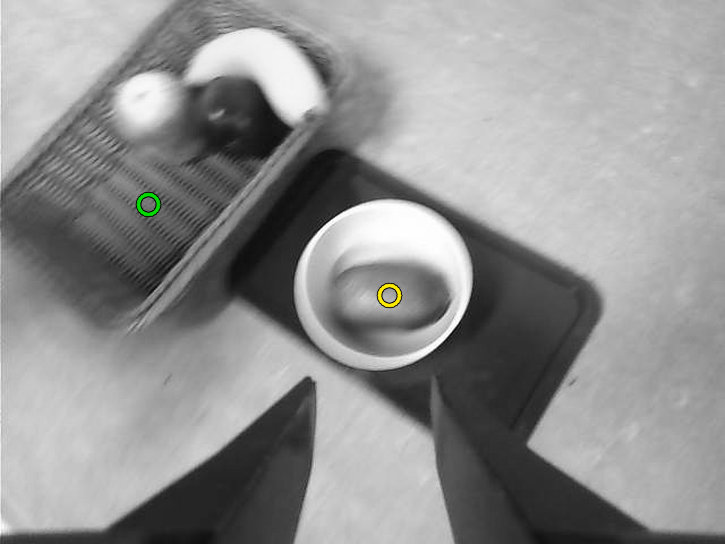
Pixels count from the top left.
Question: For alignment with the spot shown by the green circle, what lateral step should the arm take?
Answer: I'd say 19.7cm left.

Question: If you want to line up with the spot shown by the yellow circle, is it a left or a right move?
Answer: Going by the photo, right.

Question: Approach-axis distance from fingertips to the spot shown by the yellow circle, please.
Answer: Estimated 21.7cm.

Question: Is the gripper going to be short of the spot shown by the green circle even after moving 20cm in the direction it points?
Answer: Yes.

